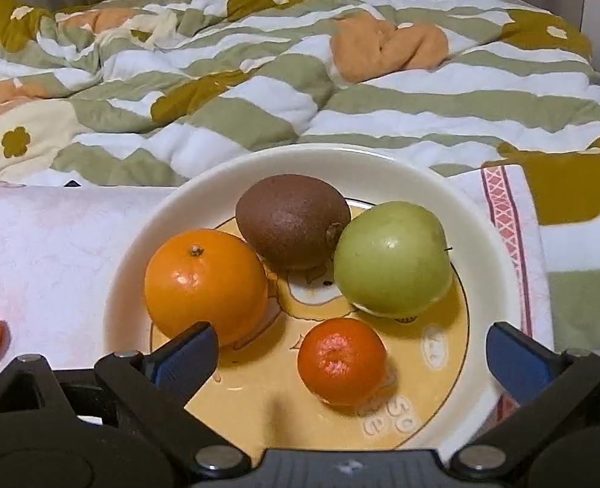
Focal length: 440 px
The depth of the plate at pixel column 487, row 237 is 0.202 m.
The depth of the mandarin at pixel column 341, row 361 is 0.173 m.
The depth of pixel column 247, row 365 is 0.209 m.
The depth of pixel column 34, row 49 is 0.879 m.
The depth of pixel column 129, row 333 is 0.210 m.
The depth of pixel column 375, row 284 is 0.188 m.
